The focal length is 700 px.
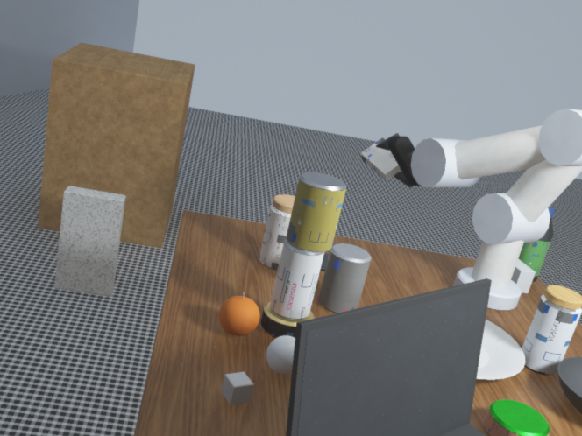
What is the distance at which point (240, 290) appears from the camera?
126.3 centimetres

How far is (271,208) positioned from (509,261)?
19.25 inches

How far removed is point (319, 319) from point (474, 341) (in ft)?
1.025

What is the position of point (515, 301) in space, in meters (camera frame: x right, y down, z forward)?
(0.454, 0.169, 1.427)

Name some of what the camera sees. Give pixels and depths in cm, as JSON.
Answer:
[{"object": "jar", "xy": [551, 329], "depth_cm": 117.2}, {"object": "box", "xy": [380, 161], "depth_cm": 171.7}, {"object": "cube", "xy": [237, 388], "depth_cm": 93.1}, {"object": "ball", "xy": [281, 355], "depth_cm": 100.6}]

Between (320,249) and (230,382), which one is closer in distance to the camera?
(230,382)

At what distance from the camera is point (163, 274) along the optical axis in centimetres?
269.7

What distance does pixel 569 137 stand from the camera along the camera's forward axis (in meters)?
1.240

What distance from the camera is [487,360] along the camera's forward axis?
1203mm

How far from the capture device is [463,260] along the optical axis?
164.7cm

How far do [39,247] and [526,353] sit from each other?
202.9cm

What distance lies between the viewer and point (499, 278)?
1419 millimetres

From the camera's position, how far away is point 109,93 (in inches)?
105.13

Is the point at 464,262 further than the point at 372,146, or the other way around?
the point at 372,146

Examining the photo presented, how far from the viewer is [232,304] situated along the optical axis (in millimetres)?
1089

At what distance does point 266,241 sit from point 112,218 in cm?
112.6

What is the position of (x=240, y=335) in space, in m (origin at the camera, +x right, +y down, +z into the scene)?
(-0.079, 0.186, 1.100)
